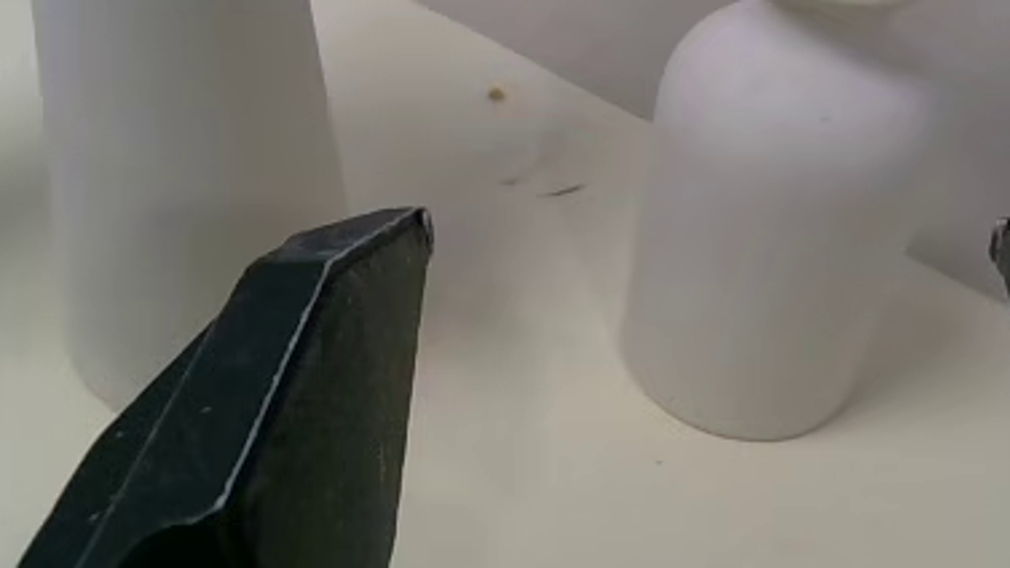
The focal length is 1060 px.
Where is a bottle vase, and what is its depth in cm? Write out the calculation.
Position in the image: (772, 210)
Endpoints: (652, 136), (915, 229)
Size in the image = sqrt((915 - 652)**2 + (229 - 136)**2) = 279 px
True size ~ 7.2 cm
Depth = focal length * true size / size in the image = 1060 * 7.2 / 279 = 27.4 cm
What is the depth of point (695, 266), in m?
0.281
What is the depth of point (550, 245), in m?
0.372
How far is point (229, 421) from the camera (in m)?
0.063
